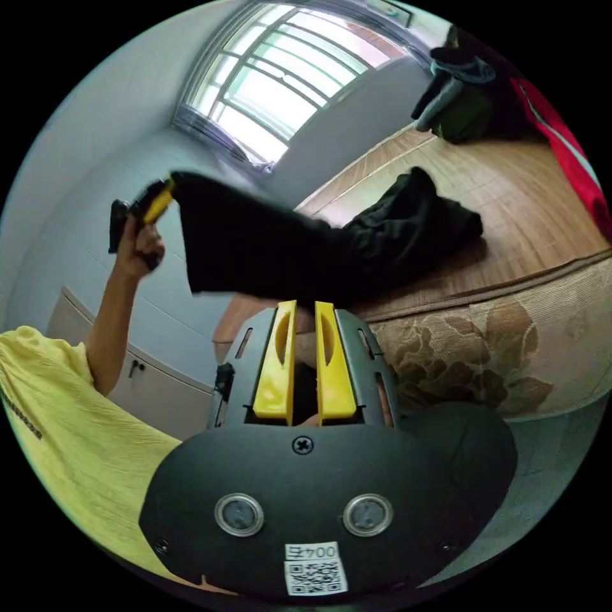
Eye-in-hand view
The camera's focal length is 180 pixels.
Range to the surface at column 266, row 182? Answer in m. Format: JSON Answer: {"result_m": 2.498}
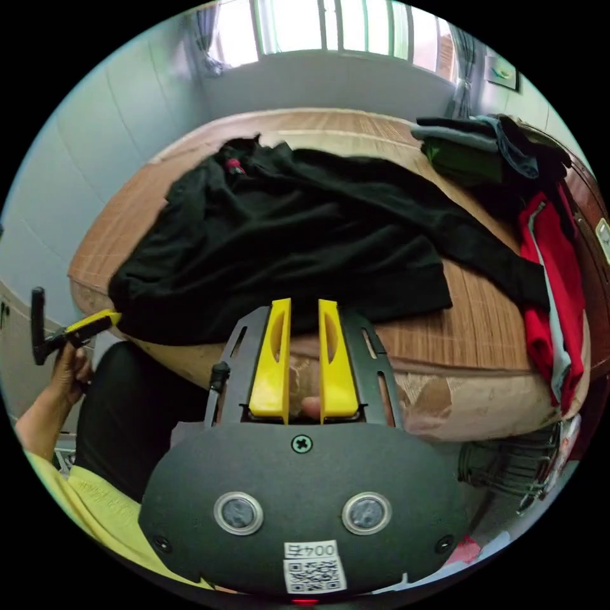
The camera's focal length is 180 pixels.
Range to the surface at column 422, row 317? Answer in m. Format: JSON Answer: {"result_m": 0.214}
